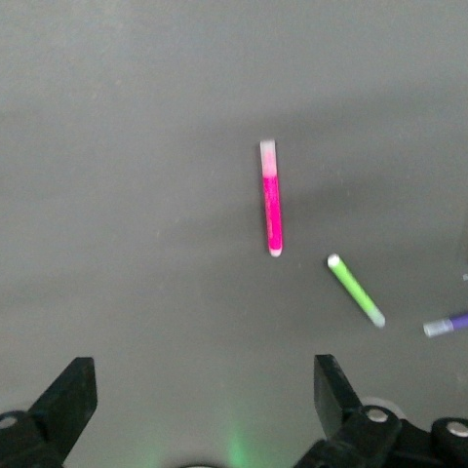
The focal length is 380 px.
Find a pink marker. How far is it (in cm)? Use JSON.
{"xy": [267, 146], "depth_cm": 39.9}
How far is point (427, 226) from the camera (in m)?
0.463
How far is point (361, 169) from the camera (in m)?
0.423
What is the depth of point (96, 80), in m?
0.358
